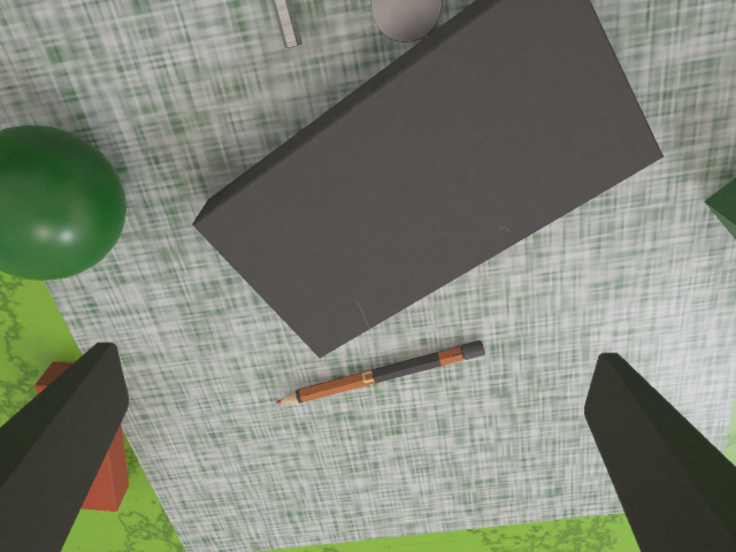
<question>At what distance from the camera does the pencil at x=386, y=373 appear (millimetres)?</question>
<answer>roughly 277 mm</answer>
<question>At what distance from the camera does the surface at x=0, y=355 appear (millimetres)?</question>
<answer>roughly 283 mm</answer>
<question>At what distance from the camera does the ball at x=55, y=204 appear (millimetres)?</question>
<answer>roughly 188 mm</answer>
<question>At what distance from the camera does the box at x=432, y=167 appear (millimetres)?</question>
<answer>roughly 204 mm</answer>
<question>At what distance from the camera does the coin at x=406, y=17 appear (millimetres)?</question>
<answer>roughly 203 mm</answer>
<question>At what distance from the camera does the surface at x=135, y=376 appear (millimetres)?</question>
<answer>roughly 288 mm</answer>
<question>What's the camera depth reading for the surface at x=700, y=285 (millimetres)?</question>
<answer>roughly 260 mm</answer>
